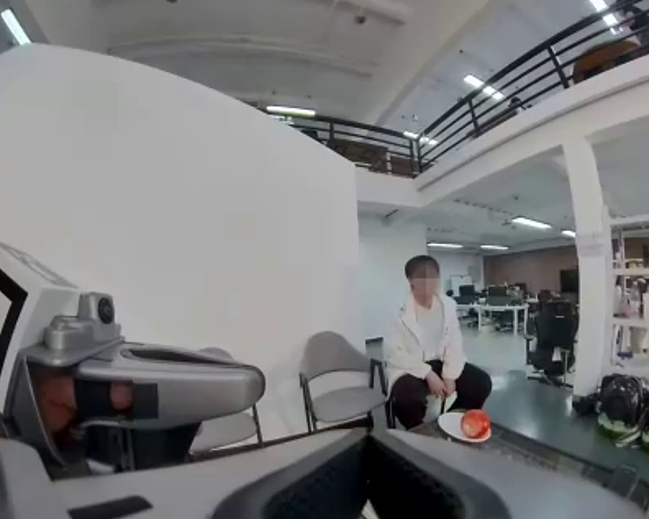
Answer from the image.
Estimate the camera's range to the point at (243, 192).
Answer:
about 1614 mm
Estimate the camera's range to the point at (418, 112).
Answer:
about 5934 mm
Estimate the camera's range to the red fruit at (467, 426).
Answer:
about 481 mm
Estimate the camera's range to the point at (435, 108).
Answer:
about 5675 mm
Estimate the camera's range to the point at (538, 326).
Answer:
about 2054 mm
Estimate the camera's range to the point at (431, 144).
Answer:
about 4140 mm
